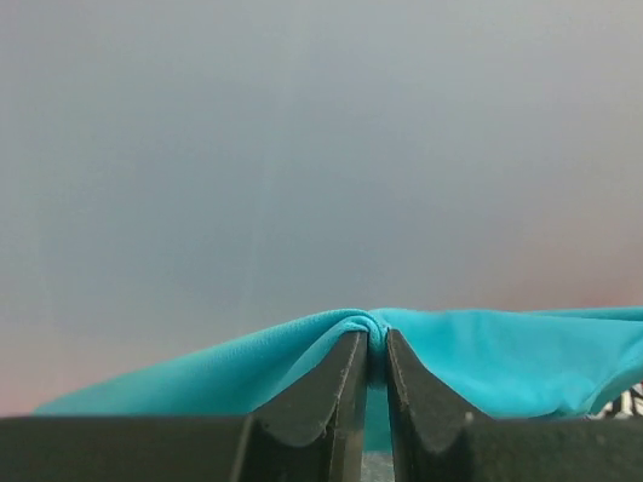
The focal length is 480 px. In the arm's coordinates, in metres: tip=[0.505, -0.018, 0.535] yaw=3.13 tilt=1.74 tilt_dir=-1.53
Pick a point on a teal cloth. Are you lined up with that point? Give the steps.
Teal cloth: at (558, 363)
Going straight down, the gripper lands at: (373, 337)
Gap right in the picture ≈ 0.140 m
Gap up in the picture ≈ 0.086 m, after correcting for the viewing angle (in raw pixels, the point is below the landing spot)
Picture right, in the arm's axes = (cos(yaw), sin(yaw)) = (cos(3.13), sin(3.13)) = (-1.000, 0.012)
Picture up, in the arm's axes = (-sin(yaw), cos(yaw)) = (-0.012, -1.000)
Move = gap right × picture right + gap up × picture up = 0.140 × (-1.000, 0.012) + 0.086 × (-0.012, -1.000) = (-0.141, -0.084) m
Target = tip + move = (0.505, -0.018) + (-0.141, -0.084) = (0.364, -0.102) m
Length of the move = √((-0.141)² + (-0.084)²) = 0.164 m
Lined up (within 0.02 m)? 0.164 ≥ 0.02, so no
